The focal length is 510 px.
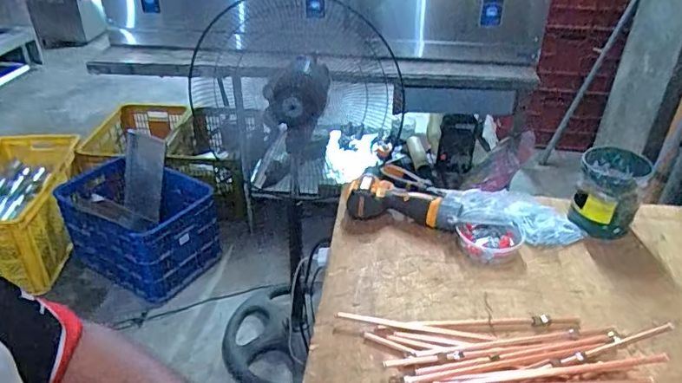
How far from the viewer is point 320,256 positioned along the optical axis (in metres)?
1.114

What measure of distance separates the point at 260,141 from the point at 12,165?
1062mm

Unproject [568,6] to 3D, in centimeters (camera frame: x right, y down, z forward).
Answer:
(105.4, -85.8, 238.2)

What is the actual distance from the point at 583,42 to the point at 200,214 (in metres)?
1.921

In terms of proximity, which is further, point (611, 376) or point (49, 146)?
point (49, 146)

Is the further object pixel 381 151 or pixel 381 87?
pixel 381 151

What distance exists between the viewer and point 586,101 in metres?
2.466

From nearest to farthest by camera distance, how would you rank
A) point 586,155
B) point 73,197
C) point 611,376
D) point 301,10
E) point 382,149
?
1. point 611,376
2. point 586,155
3. point 301,10
4. point 73,197
5. point 382,149

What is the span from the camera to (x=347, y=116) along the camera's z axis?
2.227m

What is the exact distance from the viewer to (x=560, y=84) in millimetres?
2557

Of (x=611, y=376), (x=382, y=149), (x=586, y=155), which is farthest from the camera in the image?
(x=382, y=149)

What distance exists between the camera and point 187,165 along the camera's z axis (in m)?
2.096

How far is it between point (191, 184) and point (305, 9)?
0.875m

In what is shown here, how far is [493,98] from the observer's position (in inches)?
73.22

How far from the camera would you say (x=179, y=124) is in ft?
7.787

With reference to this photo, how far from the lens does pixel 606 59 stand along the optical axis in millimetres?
2342

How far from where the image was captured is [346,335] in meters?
0.722

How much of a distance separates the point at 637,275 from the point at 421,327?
1.240 ft

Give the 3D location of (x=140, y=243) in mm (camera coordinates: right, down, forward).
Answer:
(-701, 180, 1797)

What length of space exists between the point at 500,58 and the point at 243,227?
1175 millimetres

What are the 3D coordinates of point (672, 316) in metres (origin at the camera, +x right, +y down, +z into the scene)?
(0.484, 0.183, 0.751)

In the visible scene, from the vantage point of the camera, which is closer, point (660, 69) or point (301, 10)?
point (301, 10)

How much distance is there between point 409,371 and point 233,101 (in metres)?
1.941
